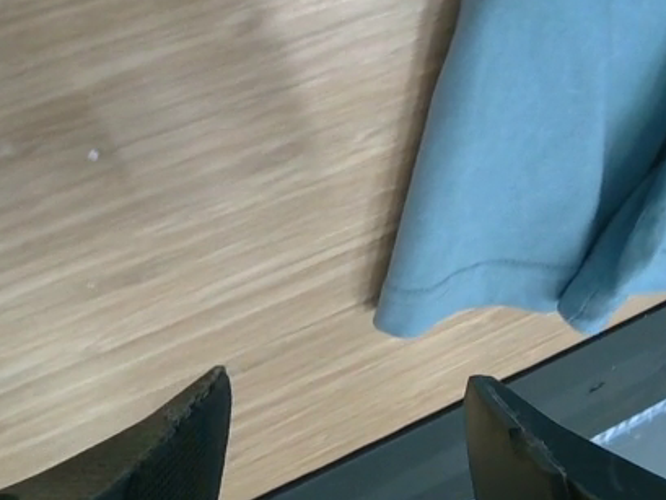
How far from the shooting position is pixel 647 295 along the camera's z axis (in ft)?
1.10

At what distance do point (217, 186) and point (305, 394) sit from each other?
0.11 meters

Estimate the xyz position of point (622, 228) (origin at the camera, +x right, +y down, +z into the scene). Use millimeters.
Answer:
(123, -9, 267)

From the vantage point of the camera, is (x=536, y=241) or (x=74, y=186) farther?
(x=536, y=241)

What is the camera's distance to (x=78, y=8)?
0.15 metres

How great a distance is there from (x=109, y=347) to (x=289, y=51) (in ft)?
0.37

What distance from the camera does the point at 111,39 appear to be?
0.16m

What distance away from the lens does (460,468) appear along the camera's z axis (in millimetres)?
360

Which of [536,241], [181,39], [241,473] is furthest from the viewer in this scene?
[241,473]

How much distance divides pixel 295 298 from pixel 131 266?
0.06 meters

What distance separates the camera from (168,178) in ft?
0.61

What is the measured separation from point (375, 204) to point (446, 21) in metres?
0.06

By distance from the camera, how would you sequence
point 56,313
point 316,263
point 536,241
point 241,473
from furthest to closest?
point 241,473 > point 536,241 > point 316,263 > point 56,313

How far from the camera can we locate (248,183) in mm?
198

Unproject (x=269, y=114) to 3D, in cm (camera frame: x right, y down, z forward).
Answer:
(-1.8, -3.8, 18.7)

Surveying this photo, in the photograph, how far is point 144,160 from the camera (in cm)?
18.1

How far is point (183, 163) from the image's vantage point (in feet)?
0.61

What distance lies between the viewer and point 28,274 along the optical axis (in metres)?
0.19

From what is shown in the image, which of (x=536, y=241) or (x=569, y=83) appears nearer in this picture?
(x=569, y=83)

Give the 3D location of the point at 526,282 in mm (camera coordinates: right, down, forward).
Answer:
(82, 14, 268)

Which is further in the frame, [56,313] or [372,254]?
[372,254]

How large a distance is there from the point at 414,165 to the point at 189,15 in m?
0.09

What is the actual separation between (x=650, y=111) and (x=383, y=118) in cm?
11.4
